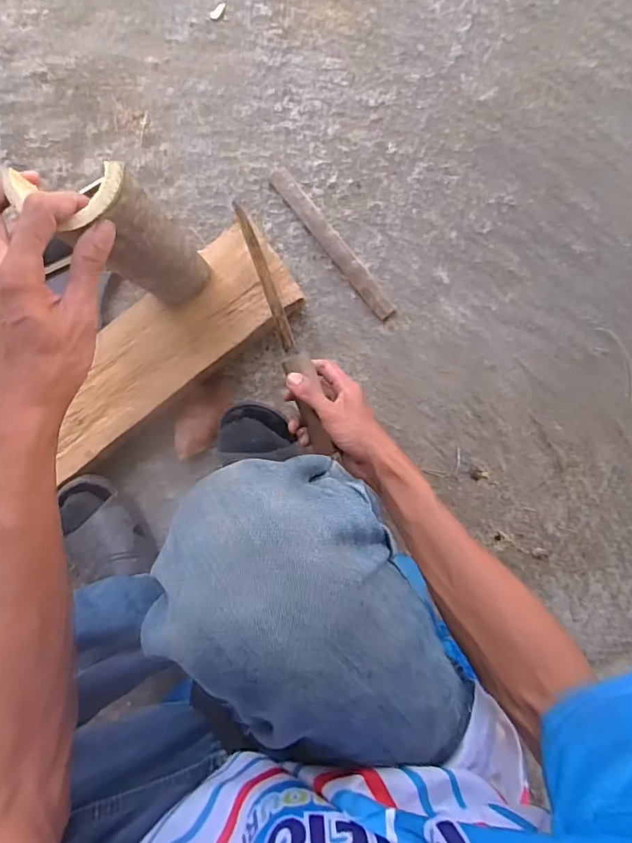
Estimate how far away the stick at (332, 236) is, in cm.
65.7
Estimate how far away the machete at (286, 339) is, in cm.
57.7
